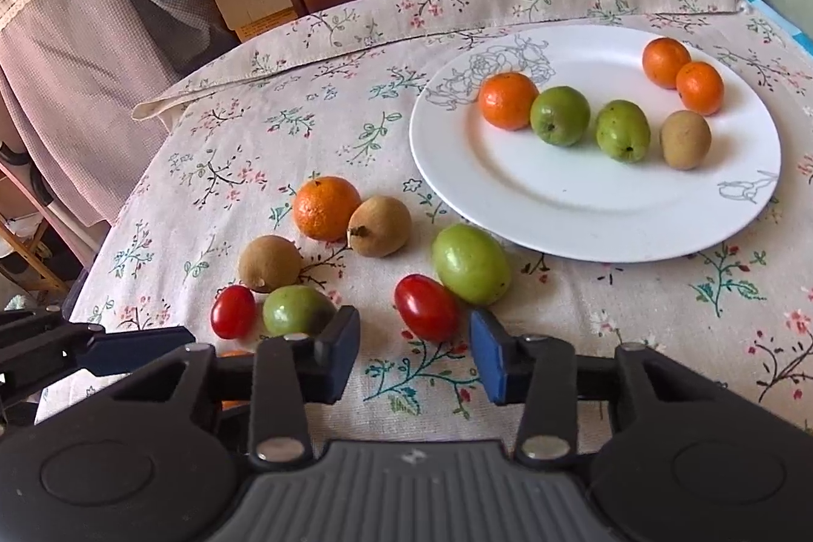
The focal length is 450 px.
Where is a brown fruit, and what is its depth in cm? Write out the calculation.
Location: (380, 228)
Edge pixels: (348, 226), (411, 226)
Size in pixels = 411 - 348 = 63 px
Actual size ≈ 2.8 cm
Distance from the camera = focal length * actual size / size in pixels = 450 * 2.8 / 63 = 20.0 cm
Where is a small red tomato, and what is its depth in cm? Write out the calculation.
Location: (426, 307)
Edge pixels: (400, 281), (453, 334)
Size in pixels = sqrt((453 - 400)^2 + (334 - 281)^2) = 75 px
Actual size ≈ 2.9 cm
Distance from the camera = focal length * actual size / size in pixels = 450 * 2.9 / 75 = 17.4 cm
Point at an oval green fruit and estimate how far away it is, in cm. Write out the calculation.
Location: (471, 261)
Edge pixels: (436, 237), (506, 291)
Size in pixels = sqrt((506 - 436)^2 + (291 - 237)^2) = 88 px
Actual size ≈ 3.4 cm
Distance from the camera = focal length * actual size / size in pixels = 450 * 3.4 / 88 = 17.4 cm
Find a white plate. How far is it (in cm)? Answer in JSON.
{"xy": [578, 204], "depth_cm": 19.3}
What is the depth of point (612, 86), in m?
0.249
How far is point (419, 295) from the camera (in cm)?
16.6
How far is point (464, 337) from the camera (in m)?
0.168
